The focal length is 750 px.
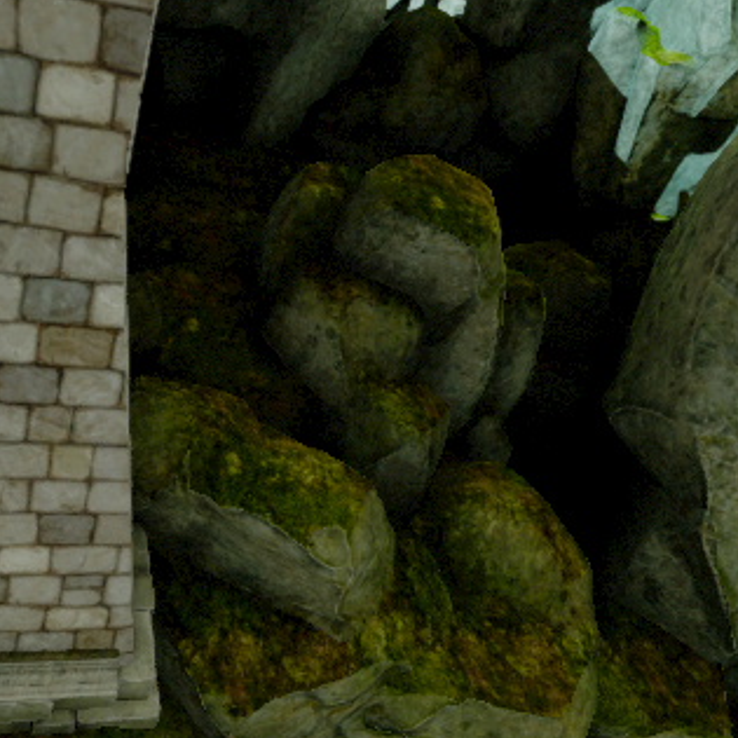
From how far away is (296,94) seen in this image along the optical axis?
15.6 metres

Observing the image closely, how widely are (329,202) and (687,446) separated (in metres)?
5.56

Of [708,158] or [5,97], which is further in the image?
[708,158]

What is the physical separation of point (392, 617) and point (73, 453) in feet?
15.0

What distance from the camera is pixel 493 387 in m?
12.0

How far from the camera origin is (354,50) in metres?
15.9

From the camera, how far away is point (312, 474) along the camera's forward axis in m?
8.54

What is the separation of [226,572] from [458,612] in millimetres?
2927

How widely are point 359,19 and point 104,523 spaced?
12449 millimetres

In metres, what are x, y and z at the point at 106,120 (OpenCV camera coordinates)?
(-1.58, -1.49, 4.21)

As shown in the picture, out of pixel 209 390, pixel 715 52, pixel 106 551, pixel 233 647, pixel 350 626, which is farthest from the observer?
pixel 715 52

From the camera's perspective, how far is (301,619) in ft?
27.1

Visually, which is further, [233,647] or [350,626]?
[350,626]

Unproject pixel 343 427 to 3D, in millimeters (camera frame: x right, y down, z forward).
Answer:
(-434, 754, 9969)

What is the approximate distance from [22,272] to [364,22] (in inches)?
499

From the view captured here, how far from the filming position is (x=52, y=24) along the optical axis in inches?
148

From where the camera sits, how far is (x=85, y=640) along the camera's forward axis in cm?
669

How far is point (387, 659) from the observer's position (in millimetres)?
8436

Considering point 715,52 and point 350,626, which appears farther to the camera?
point 715,52

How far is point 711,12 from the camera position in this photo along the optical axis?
14128 mm

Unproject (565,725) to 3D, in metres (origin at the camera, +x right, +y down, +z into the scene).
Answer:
(2.03, 3.92, 9.04)

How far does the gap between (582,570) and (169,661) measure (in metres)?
5.47

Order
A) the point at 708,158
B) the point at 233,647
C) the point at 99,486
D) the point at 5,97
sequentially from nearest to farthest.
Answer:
the point at 5,97 < the point at 99,486 < the point at 233,647 < the point at 708,158
